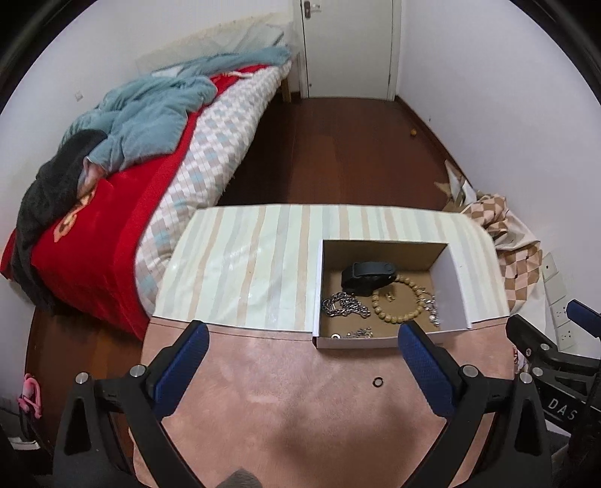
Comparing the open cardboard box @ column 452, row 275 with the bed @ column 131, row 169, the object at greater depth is the bed.
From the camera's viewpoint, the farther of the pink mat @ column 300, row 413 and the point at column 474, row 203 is the point at column 474, row 203.
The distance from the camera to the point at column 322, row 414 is 22.1 cm.
